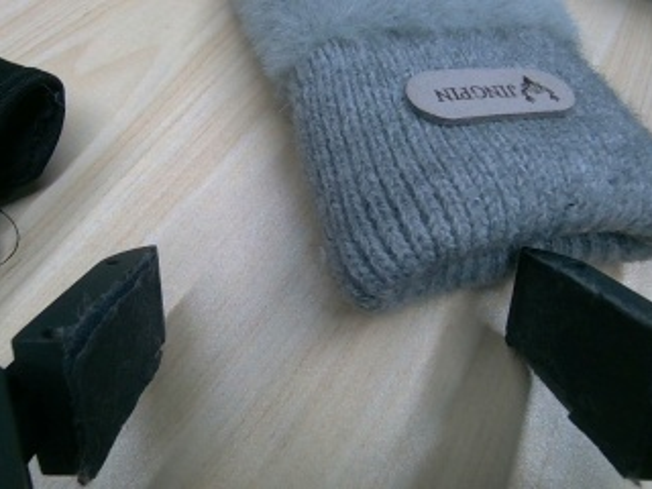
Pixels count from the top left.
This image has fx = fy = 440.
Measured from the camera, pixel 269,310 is 10.7 centimeters away.
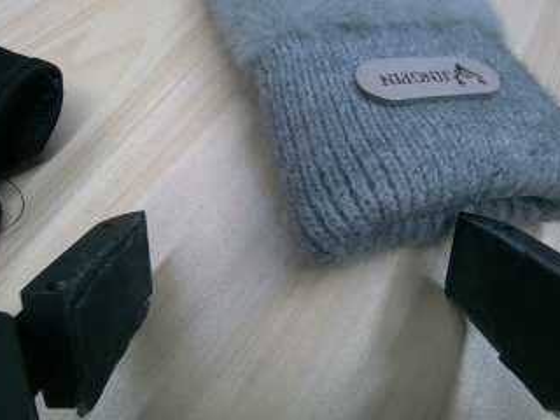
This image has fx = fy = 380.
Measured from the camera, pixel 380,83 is 9.8 centimeters away.
